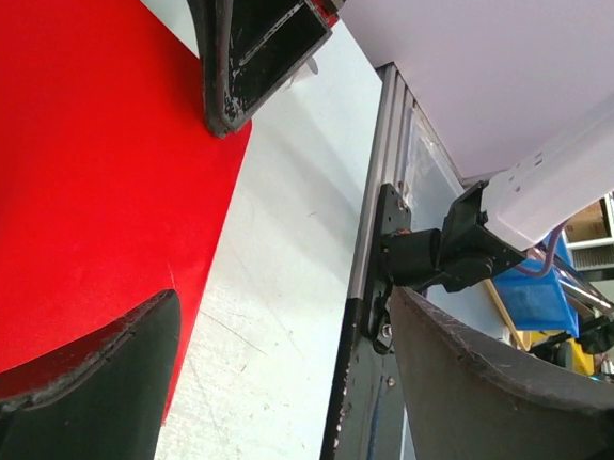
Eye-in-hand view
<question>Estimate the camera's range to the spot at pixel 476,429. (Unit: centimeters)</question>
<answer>8.1 centimeters.</answer>
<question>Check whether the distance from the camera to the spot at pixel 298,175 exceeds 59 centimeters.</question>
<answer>No.</answer>
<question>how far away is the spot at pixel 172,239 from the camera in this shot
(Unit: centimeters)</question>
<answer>22.2 centimeters.</answer>
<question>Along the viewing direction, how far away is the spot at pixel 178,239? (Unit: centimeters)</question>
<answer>22.5 centimeters.</answer>
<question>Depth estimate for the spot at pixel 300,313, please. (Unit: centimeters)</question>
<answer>40.4 centimeters.</answer>
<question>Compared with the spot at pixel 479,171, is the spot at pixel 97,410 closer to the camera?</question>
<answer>Yes.</answer>
